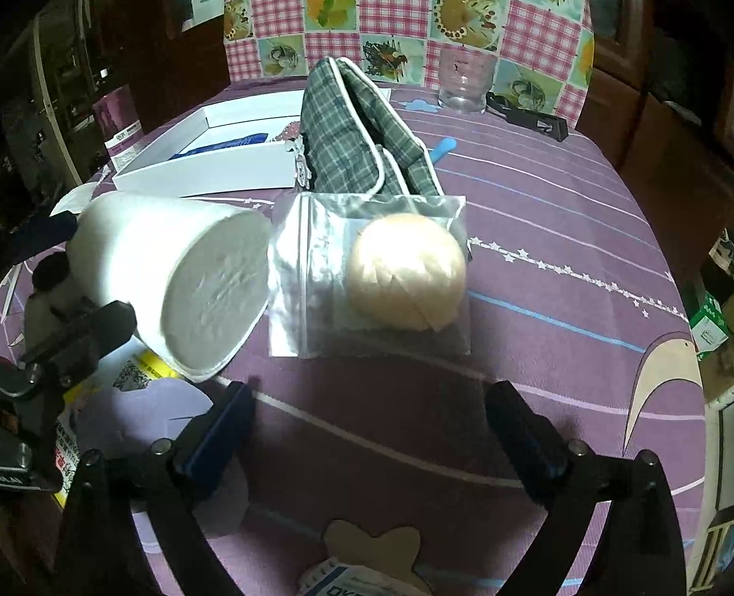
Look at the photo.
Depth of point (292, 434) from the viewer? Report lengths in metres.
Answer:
0.11 m from the camera.
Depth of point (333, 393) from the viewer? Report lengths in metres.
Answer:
0.12 m from the camera.
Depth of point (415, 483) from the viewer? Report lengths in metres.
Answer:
0.09 m from the camera.
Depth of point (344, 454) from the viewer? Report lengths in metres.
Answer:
0.10 m from the camera.
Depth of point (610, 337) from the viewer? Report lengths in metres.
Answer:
0.13 m from the camera.
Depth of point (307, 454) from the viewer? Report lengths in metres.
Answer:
0.10 m from the camera.
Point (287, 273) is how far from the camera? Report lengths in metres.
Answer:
Close to 0.13 m.
